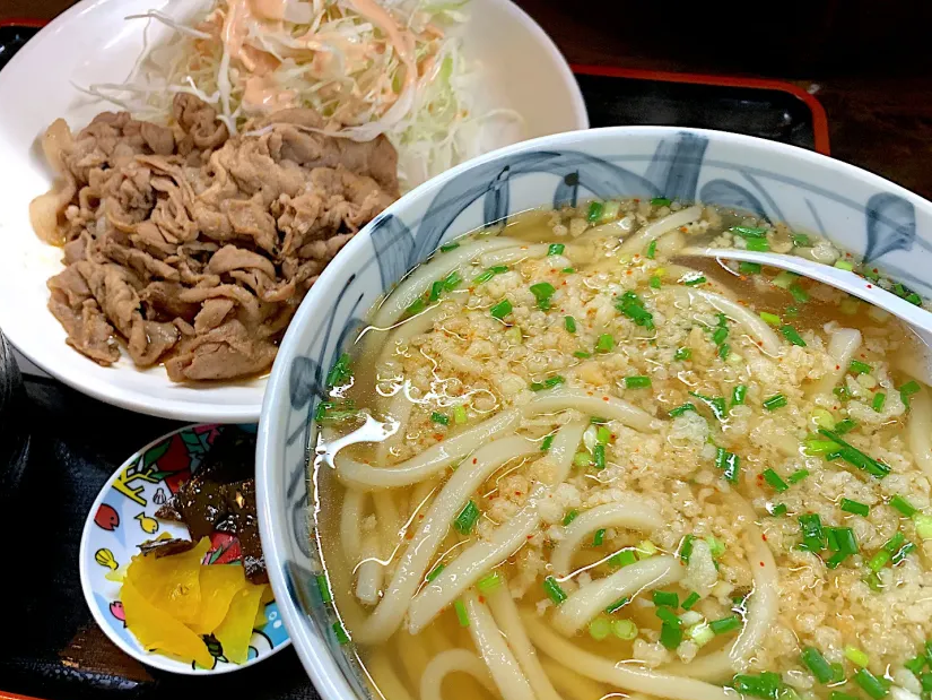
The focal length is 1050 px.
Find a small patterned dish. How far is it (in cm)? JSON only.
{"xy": [138, 526], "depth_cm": 39.0}
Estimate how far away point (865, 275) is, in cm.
33.1
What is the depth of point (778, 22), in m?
0.522
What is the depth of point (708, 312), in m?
0.336
